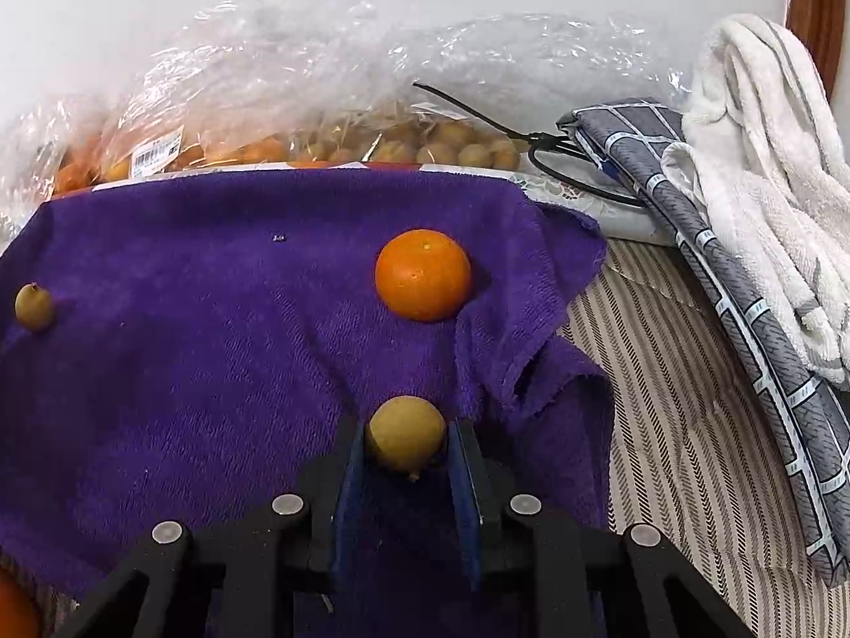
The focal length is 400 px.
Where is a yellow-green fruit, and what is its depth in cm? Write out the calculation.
Location: (407, 428)
Endpoints: (380, 462), (430, 404)
Apparent span = √((430 − 380)² + (462 − 404)²) = 77 px
Real span ≈ 2.3 cm
Distance from the camera = focal length × real span ÷ apparent span = 400 × 2.3 ÷ 77 = 11.9 cm
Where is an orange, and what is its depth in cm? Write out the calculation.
Location: (422, 276)
Endpoints: (375, 275), (471, 275)
Apparent span = 471 − 375 = 96 px
Real span ≈ 3.9 cm
Distance from the camera = focal length × real span ÷ apparent span = 400 × 3.9 ÷ 96 = 16.2 cm
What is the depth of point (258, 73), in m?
0.24
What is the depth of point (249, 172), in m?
0.20
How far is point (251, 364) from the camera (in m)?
0.15
